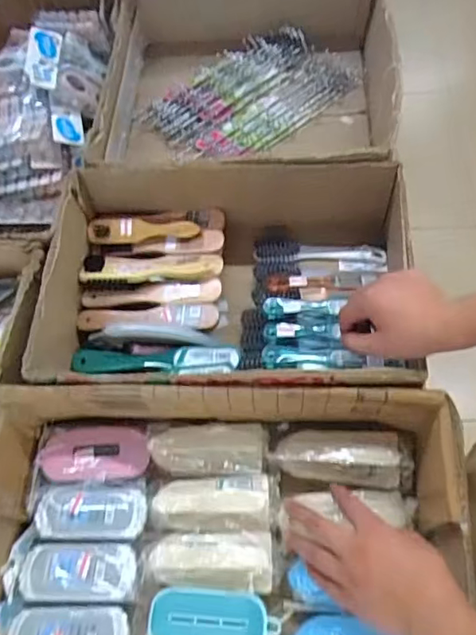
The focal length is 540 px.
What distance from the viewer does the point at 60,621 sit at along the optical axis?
23.54 inches

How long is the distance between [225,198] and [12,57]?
0.519m

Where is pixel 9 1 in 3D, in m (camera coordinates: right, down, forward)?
(-0.454, -0.629, 1.042)

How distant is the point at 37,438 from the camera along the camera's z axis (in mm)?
675

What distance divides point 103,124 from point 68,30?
0.320 meters

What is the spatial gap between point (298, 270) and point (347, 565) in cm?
40.3

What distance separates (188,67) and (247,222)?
1.236 feet

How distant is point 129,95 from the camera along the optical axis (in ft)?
3.122

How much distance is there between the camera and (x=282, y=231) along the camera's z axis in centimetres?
84.2

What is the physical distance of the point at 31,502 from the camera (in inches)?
25.65

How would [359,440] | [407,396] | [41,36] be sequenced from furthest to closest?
[41,36], [359,440], [407,396]

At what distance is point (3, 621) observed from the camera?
2.029 feet

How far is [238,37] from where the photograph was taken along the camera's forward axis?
41.60 inches

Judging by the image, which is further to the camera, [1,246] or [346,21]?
[346,21]

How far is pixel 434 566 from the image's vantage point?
46.6 centimetres

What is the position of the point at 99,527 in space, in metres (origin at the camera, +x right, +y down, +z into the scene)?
(-0.159, 0.241, 0.644)

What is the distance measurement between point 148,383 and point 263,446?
0.158 metres

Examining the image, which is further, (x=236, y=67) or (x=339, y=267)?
(x=236, y=67)

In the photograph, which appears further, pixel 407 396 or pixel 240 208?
pixel 240 208

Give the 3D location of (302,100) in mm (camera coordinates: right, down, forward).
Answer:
(114, -382, 932)

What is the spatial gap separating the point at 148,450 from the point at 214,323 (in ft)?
0.596

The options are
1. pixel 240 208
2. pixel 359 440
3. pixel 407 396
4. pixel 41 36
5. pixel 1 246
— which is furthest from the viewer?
pixel 41 36

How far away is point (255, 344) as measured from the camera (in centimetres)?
72.9
